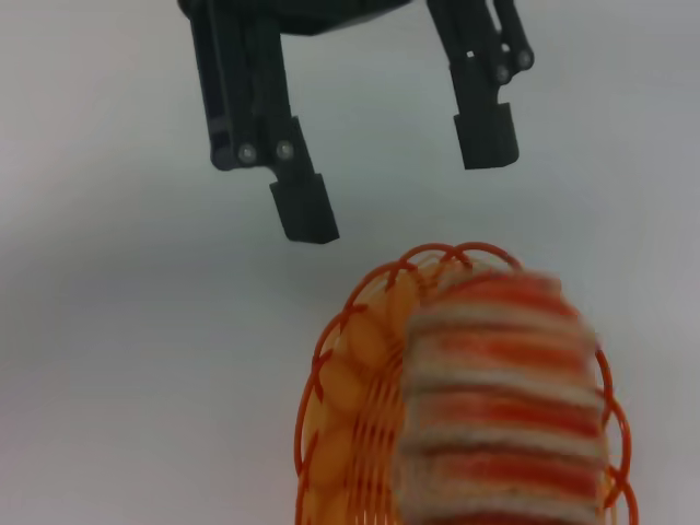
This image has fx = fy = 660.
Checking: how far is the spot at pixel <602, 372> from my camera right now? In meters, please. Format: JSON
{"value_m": 0.327}
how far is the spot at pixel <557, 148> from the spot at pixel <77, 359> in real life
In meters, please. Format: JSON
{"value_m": 0.270}
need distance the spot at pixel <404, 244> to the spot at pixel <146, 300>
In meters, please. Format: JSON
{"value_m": 0.126}
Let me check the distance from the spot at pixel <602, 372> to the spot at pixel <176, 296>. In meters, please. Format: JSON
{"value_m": 0.207}
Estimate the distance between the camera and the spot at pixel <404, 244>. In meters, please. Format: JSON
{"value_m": 0.333}
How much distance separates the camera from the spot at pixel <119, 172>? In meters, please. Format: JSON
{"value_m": 0.319}
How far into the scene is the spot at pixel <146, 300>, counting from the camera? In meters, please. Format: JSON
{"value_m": 0.298}
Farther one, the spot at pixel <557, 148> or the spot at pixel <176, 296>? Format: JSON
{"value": "spot at pixel <557, 148>"}
